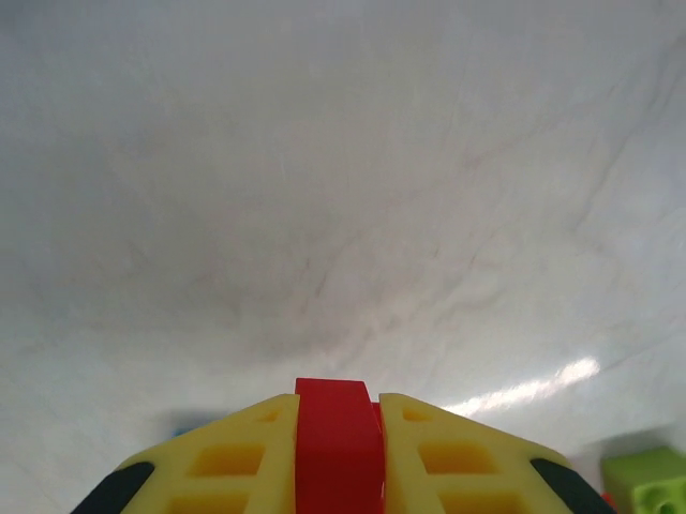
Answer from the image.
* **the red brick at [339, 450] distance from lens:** 8 cm.
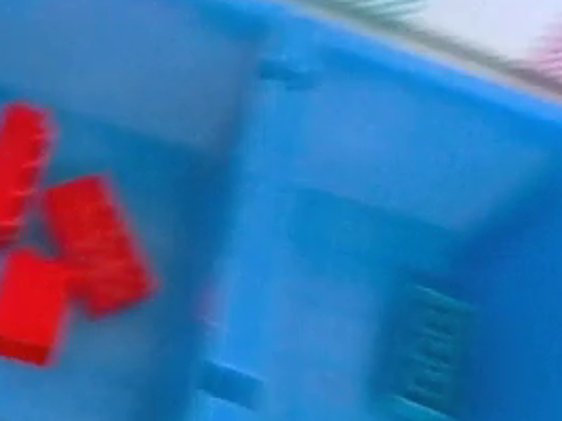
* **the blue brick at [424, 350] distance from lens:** 42 cm.
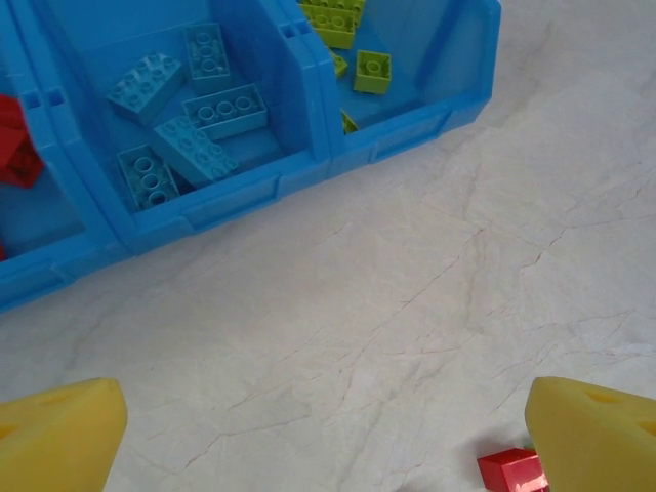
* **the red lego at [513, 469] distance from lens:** 25 cm.
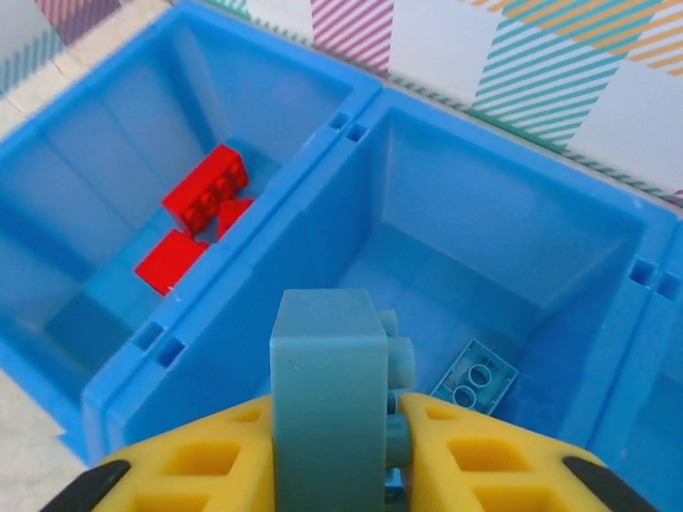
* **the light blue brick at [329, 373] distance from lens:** 7 cm.
